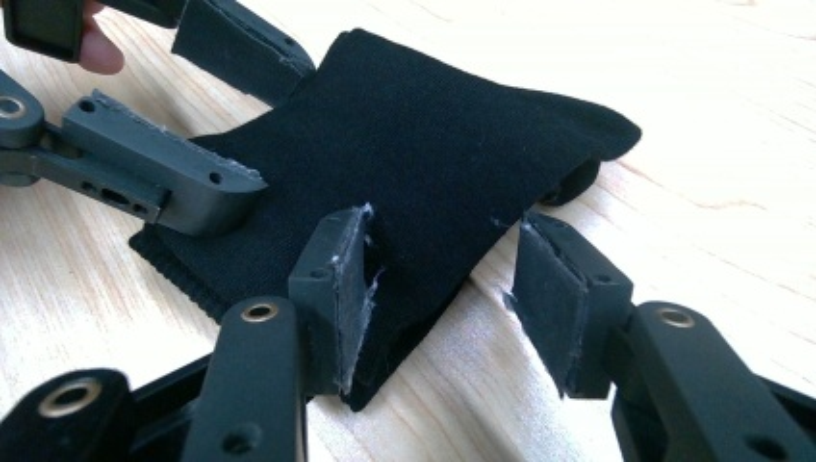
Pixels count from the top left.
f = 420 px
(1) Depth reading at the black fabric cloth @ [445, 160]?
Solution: 11.2 cm.
